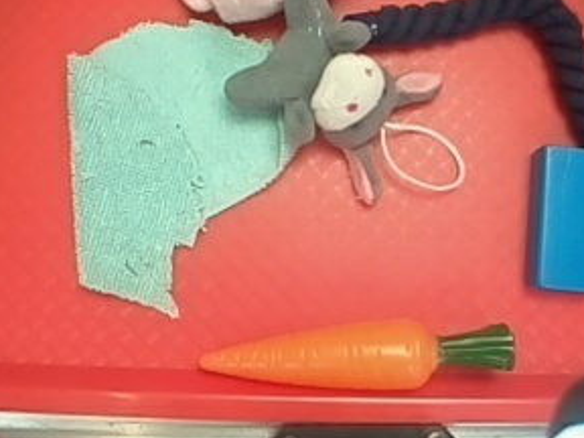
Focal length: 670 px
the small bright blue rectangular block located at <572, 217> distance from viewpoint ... 28.0 centimeters
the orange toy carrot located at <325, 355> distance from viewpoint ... 27.2 centimeters
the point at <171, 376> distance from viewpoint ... 28.6 centimeters
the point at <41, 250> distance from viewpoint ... 29.3 centimeters
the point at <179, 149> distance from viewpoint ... 29.3 centimeters
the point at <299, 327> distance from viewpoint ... 29.1 centimeters
